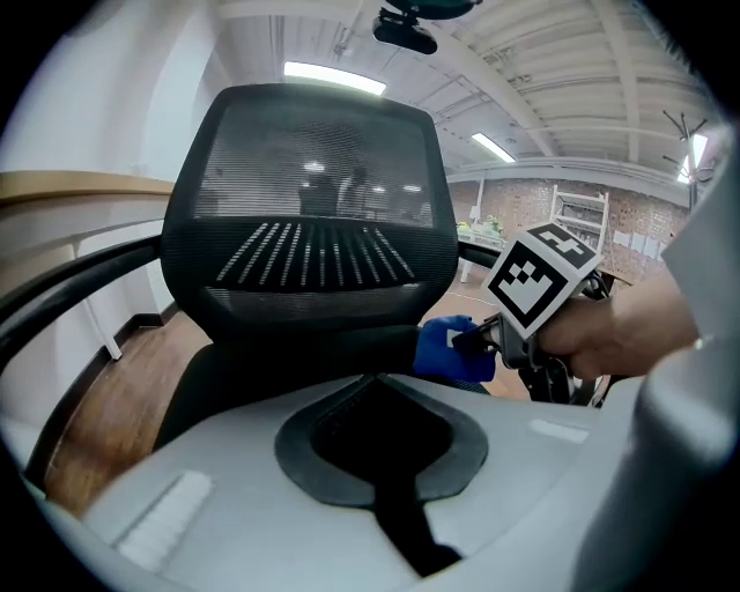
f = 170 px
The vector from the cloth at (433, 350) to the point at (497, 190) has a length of 5.21 metres.
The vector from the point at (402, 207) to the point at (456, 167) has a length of 5.63 metres.
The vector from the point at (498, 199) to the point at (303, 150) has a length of 5.10 metres.
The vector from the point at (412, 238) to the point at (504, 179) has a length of 5.15 metres.
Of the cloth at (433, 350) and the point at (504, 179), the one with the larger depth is the point at (504, 179).
